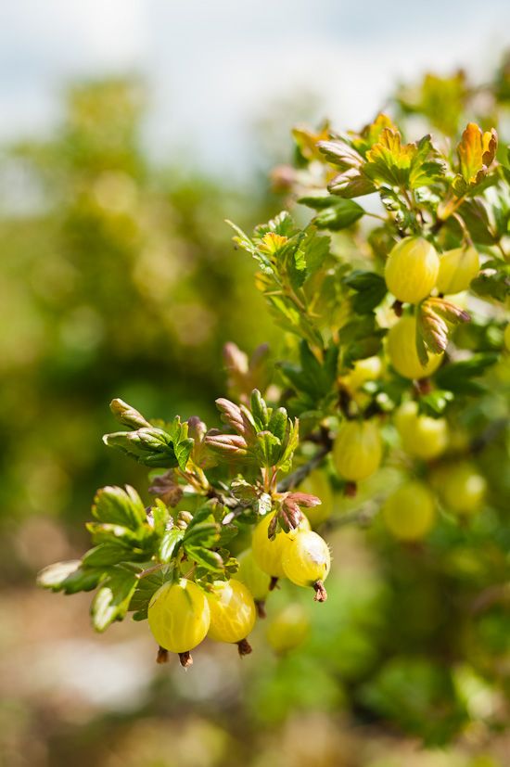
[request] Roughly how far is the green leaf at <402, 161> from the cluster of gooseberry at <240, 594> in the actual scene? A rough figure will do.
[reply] around 12 centimetres
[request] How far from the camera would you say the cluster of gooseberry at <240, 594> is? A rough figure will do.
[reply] around 27 centimetres
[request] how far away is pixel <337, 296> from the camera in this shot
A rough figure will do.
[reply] around 32 centimetres
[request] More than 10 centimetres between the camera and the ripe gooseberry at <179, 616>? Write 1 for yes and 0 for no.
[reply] 1
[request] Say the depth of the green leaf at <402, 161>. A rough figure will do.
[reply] around 28 centimetres
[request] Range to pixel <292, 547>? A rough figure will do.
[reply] around 27 centimetres
